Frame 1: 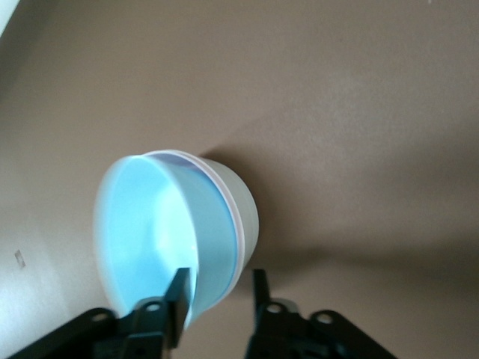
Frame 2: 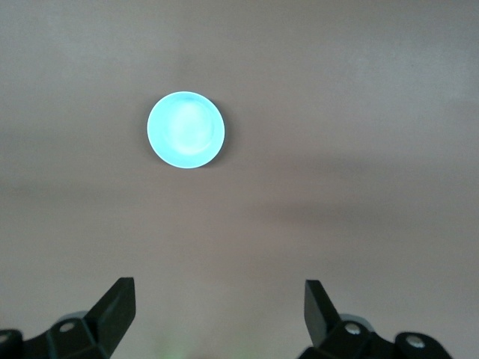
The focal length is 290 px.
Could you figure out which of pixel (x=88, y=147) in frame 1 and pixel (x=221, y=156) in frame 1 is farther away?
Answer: pixel (x=88, y=147) in frame 1
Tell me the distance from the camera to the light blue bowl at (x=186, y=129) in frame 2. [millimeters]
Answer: 491
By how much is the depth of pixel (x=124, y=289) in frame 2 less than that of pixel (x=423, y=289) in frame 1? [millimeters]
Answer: 42
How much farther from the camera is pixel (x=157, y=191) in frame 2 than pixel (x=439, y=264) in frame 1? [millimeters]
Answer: 354
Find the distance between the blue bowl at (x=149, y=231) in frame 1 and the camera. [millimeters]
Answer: 239
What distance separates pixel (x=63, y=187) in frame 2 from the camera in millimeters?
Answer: 514
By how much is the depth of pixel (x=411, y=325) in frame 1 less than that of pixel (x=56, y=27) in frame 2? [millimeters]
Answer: 259
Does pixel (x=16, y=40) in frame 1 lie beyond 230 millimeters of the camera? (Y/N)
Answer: Y.
